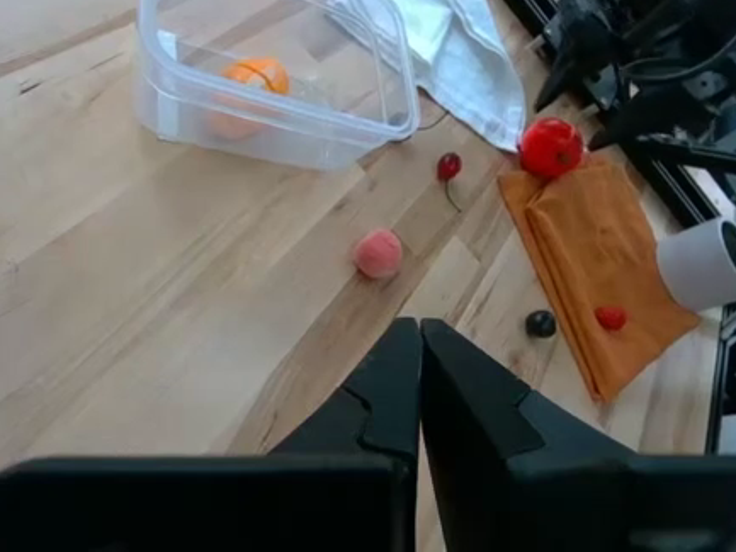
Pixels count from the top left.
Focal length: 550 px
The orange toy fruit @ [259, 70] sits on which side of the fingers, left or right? left
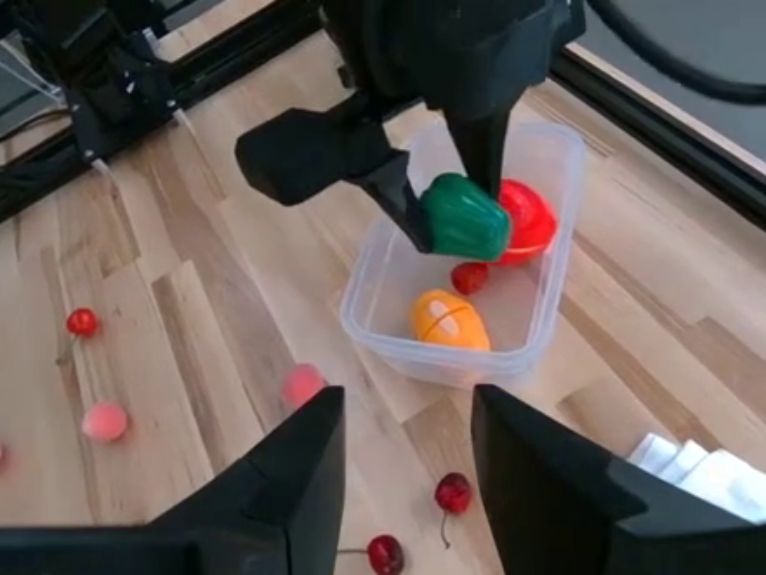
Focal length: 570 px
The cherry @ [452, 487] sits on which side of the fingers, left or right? right
